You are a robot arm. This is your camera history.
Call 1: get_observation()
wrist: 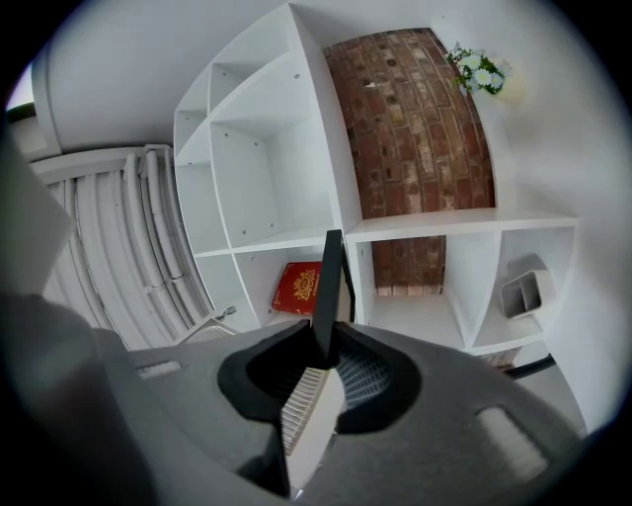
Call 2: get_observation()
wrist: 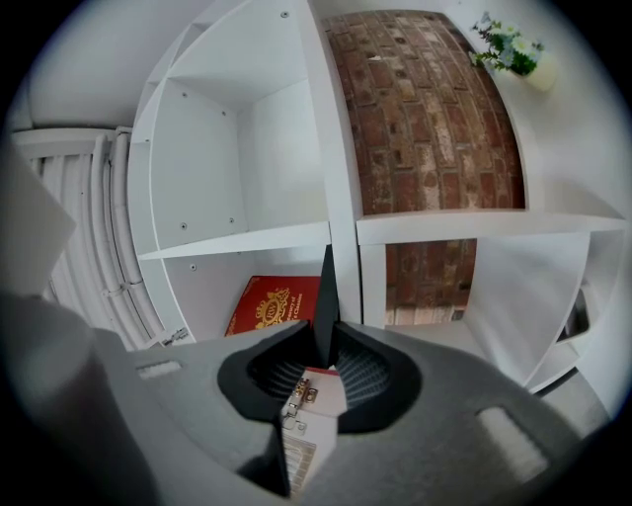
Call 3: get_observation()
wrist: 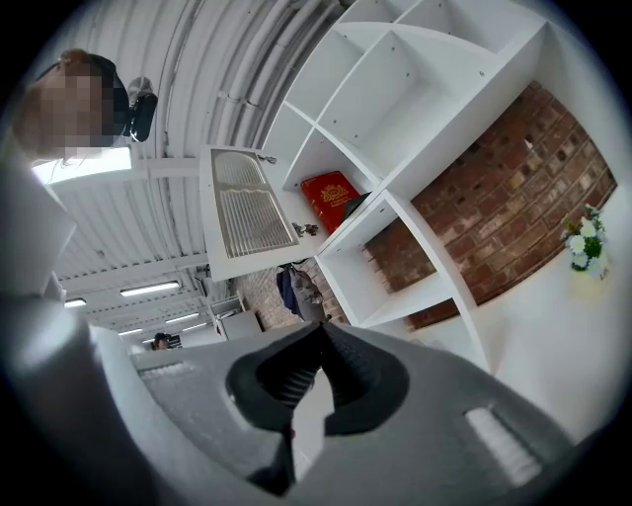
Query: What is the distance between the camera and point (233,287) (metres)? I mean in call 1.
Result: Point (233,287) sits about 0.693 m away.
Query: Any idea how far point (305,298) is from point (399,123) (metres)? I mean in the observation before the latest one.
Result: 0.490 m or so.
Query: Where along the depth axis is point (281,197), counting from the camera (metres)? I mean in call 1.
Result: I'd say 0.570 m.
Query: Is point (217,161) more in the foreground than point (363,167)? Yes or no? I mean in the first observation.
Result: yes
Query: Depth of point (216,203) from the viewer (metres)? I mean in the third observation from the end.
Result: I'd say 0.631 m.
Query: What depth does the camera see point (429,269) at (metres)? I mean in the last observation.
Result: Estimated at 0.512 m.
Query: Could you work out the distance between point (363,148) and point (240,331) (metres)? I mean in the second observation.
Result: approx 0.529 m
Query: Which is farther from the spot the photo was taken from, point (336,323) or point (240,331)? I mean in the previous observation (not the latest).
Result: The more distant is point (240,331).
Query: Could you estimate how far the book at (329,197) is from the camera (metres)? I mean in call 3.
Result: Roughly 0.548 m.
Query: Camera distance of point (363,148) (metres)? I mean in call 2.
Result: Estimated at 0.336 m.
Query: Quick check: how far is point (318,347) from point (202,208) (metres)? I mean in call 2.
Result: The distance is about 0.364 m.
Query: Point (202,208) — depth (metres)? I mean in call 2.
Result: Around 0.284 m.
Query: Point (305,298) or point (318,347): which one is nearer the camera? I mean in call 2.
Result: Point (318,347) is nearer the lens.
